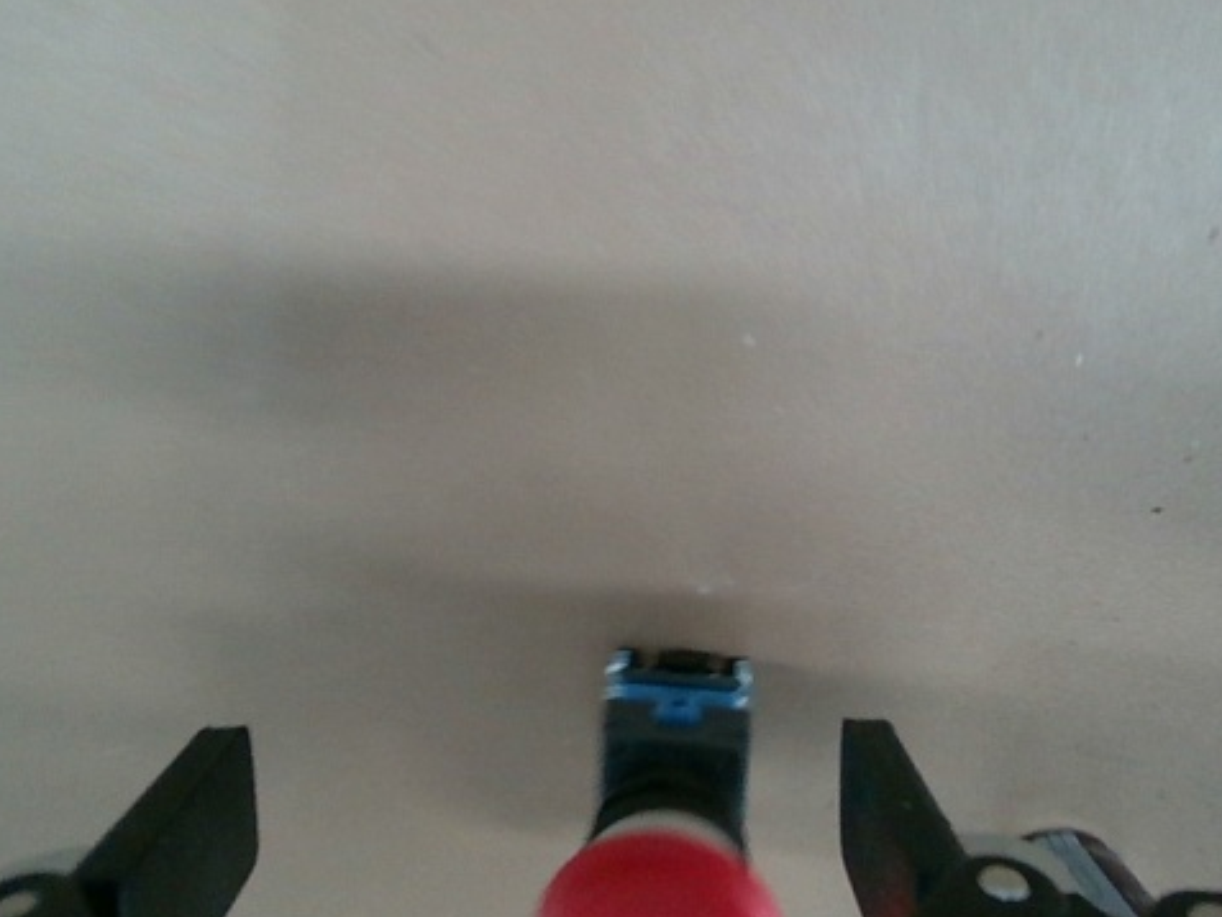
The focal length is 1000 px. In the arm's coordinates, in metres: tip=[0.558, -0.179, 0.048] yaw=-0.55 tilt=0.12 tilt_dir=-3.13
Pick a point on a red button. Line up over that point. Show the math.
Red button: pixel (659, 910)
Going straight down, the gripper lands at: (594, 611)
Offset right in the picture ≈ 0.018 m
Offset up in the picture ≈ -0.018 m
Picture right, in the arm's axes = (cos(yaw), sin(yaw)) = (cos(-0.55), sin(-0.55)) = (0.853, -0.523)
Picture up, in the arm's axes = (-sin(yaw), cos(yaw)) = (0.523, 0.853)
Move = offset right × picture right + offset up × picture up = 0.018 × (0.853, -0.523) + (-0.018) × (0.523, 0.853) = (0.006, -0.025) m
Goal = tip + move = (0.558, -0.179) + (0.006, -0.025) = (0.564, -0.204) m
Distance to move = √(0.006² + (-0.025)²) = 0.026 m
Lined up before the move (within 0.02 m)? 0.026 ≥ 0.02, so no
